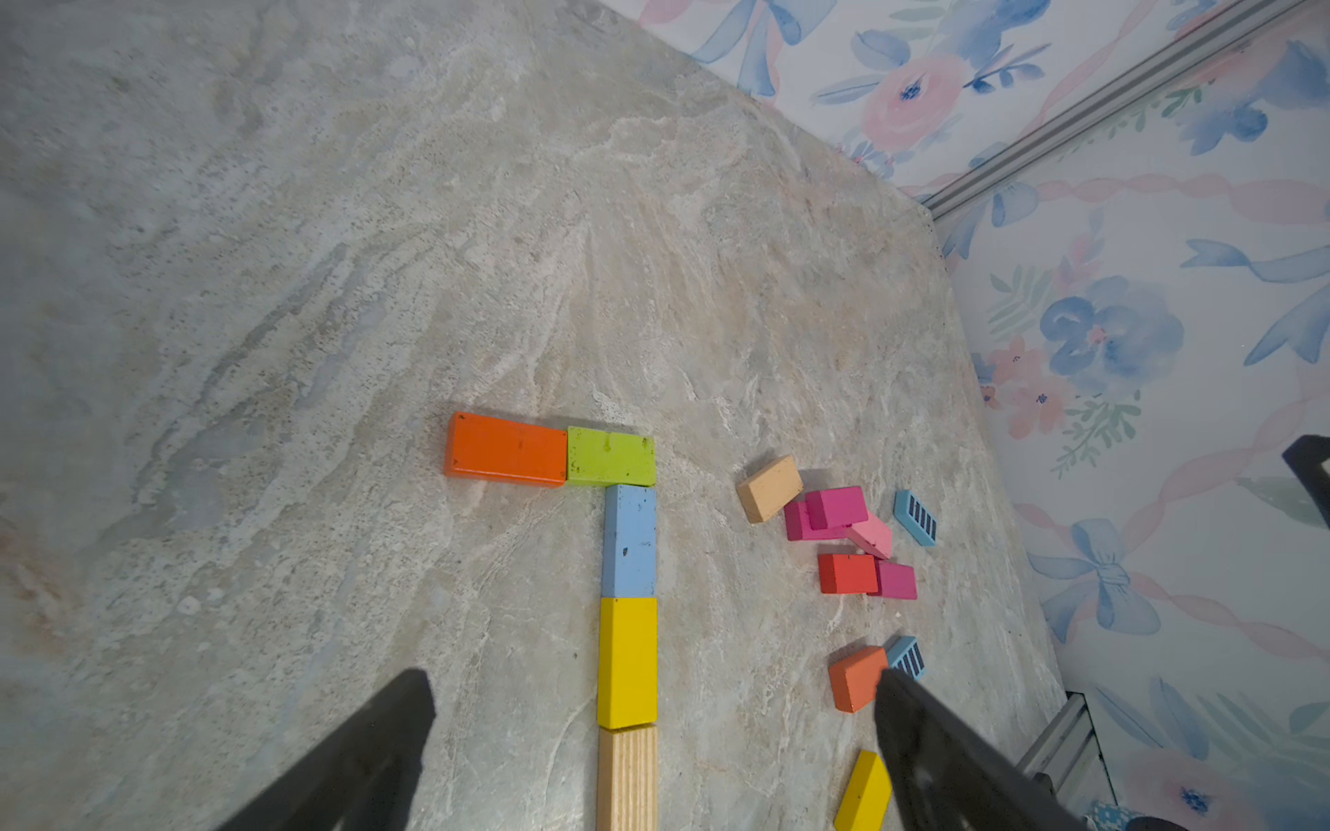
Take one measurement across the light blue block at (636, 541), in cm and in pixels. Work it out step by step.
Real span ≈ 3.2 cm
Endpoints: (604, 541), (656, 541)
Apparent span = 656 - 604 = 52 px
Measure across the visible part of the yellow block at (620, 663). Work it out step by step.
Real span ≈ 3.3 cm
Endpoints: (599, 663), (657, 663)
Apparent span = 657 - 599 = 58 px
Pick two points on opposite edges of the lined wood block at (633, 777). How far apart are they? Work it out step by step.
Real span ≈ 3.2 cm
Endpoints: (598, 777), (658, 777)
Apparent span = 658 - 598 = 60 px
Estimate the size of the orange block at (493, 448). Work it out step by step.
Real span ≈ 6.2 cm
Endpoints: (446, 443), (566, 456)
Apparent span = √((566 - 446)² + (456 - 443)²) = 121 px
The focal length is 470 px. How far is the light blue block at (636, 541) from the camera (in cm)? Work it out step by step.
Depth = focal length × real span / apparent span = 470 × 3.2 / 52 = 28.9 cm
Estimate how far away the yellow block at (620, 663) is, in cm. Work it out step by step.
Depth = focal length × real span / apparent span = 470 × 3.3 / 58 = 26.7 cm
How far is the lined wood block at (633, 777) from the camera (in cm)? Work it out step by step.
Depth = focal length × real span / apparent span = 470 × 3.2 / 60 = 25.1 cm
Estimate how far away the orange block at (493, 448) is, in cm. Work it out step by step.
Depth = focal length × real span / apparent span = 470 × 6.2 / 121 = 24.1 cm
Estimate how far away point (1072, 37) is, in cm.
55.5
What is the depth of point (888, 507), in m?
0.473
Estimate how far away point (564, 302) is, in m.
0.305
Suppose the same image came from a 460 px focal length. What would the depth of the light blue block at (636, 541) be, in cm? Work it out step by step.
Depth = focal length × real span / apparent span = 460 × 3.2 / 52 = 28.3 cm
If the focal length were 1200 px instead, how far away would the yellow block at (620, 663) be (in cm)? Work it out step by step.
Depth = focal length × real span / apparent span = 1200 × 3.3 / 58 = 68.3 cm
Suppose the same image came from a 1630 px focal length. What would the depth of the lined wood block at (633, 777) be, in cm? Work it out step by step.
Depth = focal length × real span / apparent span = 1630 × 3.2 / 60 = 86.9 cm
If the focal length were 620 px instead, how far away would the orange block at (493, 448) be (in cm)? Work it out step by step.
Depth = focal length × real span / apparent span = 620 × 6.2 / 121 = 31.8 cm
